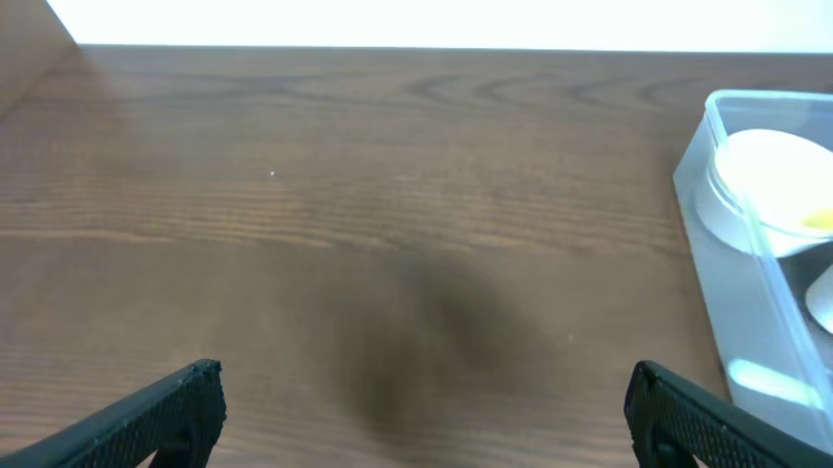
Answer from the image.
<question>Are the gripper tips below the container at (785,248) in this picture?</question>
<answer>yes</answer>
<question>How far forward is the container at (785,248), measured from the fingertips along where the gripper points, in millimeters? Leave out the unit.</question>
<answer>237</answer>
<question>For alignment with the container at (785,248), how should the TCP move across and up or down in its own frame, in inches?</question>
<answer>right by 12.0, down by 3.6</answer>
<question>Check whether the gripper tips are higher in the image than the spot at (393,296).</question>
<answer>no</answer>
